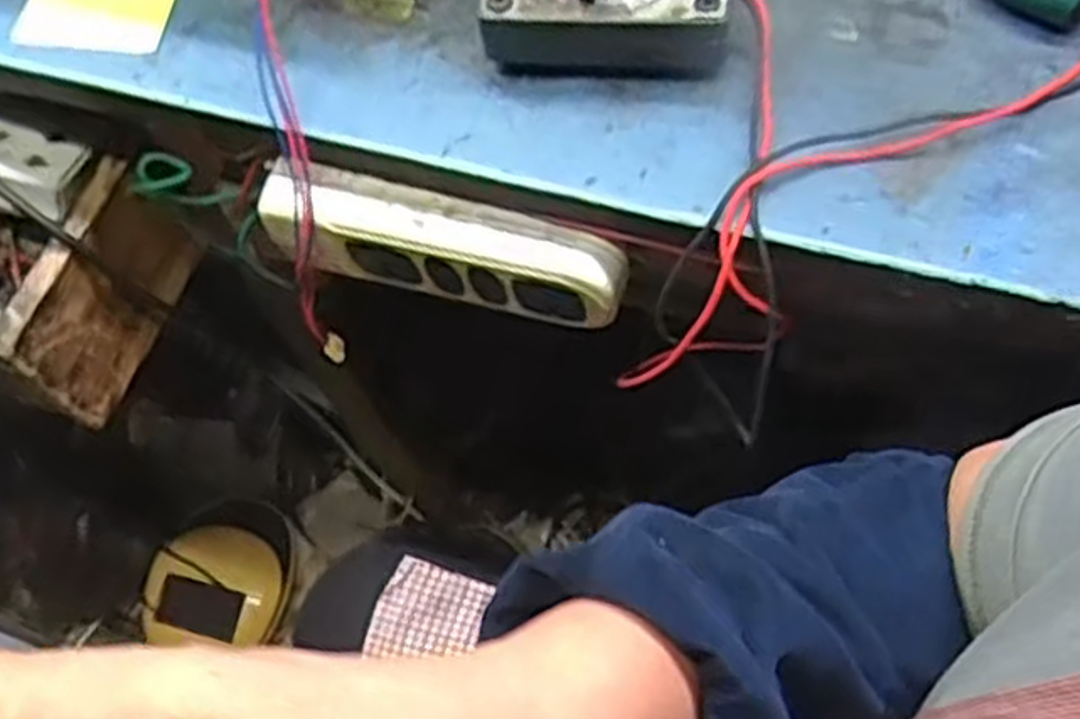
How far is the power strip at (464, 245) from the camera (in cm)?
51.2
